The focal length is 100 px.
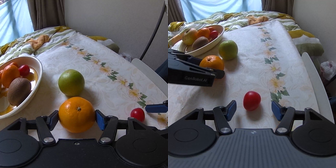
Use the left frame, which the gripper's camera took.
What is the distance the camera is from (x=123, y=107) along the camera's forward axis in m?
0.183

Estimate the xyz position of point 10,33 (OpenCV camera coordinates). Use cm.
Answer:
(-99.3, -73.9, 90.9)

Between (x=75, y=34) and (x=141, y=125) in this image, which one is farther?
(x=75, y=34)

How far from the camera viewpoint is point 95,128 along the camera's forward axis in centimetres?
15.6

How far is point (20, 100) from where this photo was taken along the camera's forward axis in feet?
0.501

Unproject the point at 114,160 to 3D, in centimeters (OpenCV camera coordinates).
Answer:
(1.8, 4.3, 4.0)

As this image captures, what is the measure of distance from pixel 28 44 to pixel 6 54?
289 millimetres

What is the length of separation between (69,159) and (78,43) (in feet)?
1.184

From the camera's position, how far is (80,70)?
24.8 cm

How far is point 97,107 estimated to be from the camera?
183 mm

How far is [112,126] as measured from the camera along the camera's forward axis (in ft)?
0.261

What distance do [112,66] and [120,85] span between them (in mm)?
66

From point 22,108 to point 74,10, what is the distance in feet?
3.800

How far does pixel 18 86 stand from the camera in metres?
0.154

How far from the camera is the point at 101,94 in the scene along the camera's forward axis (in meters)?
0.202

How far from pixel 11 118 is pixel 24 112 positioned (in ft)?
0.117

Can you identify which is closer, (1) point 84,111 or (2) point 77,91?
(1) point 84,111

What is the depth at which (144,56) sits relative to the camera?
62.7cm

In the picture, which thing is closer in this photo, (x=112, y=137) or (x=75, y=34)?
(x=112, y=137)

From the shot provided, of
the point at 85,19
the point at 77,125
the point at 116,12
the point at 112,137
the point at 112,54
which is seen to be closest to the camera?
the point at 112,137

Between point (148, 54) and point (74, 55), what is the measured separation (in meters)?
0.618

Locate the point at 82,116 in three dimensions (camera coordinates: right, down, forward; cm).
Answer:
(-0.2, 4.1, 11.8)

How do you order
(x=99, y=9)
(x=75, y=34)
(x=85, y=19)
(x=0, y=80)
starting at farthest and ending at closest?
(x=85, y=19) > (x=99, y=9) > (x=75, y=34) > (x=0, y=80)
